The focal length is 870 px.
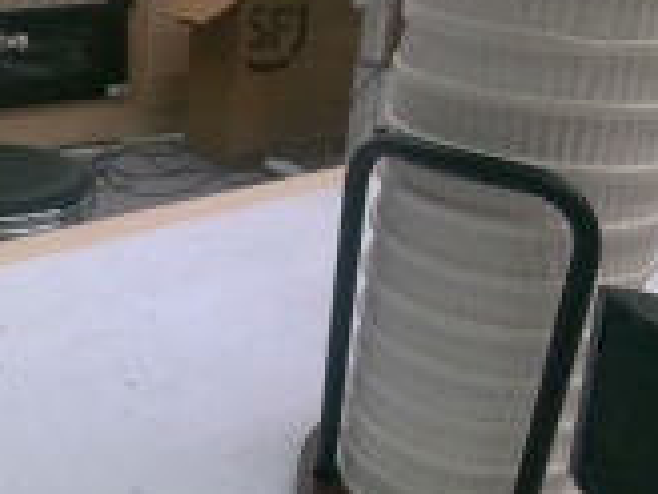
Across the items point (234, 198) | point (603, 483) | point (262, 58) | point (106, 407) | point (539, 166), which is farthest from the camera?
point (262, 58)

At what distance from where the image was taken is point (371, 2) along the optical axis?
2376 mm

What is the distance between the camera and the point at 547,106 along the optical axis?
213 mm

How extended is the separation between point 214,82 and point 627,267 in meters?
2.61

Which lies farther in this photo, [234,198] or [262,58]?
[262,58]

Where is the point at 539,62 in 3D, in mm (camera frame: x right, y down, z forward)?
(46, -41, 211)

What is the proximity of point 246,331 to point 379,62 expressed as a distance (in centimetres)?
210.8

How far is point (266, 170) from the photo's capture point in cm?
275.9

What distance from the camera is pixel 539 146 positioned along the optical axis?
0.22 metres

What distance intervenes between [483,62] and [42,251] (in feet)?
1.03

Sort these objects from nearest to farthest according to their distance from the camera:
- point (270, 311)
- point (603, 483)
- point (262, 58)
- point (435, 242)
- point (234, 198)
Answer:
1. point (603, 483)
2. point (435, 242)
3. point (270, 311)
4. point (234, 198)
5. point (262, 58)

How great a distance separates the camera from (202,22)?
102.95 inches

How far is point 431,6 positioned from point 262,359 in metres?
0.19

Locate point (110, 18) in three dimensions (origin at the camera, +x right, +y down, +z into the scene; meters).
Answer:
(-0.713, -0.740, 2.811)

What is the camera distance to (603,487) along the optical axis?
10.7cm

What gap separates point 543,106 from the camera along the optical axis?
0.21 meters

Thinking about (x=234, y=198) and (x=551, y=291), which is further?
(x=234, y=198)

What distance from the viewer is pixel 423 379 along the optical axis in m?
0.24

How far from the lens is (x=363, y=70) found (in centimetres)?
245.0

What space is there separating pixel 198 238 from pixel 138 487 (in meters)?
0.23

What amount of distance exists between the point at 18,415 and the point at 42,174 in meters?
1.01

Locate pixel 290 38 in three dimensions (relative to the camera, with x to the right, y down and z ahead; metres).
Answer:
(-0.130, -0.630, 2.733)

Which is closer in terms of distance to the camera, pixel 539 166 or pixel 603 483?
pixel 603 483
